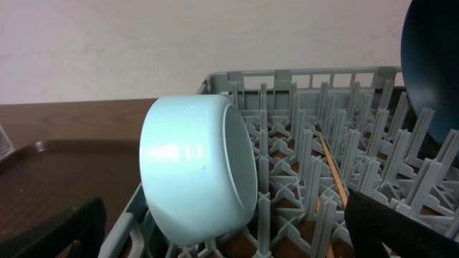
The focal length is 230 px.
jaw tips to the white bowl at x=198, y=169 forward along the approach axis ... 0.040 m
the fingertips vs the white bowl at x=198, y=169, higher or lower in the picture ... Lower
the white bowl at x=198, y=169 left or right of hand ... Left
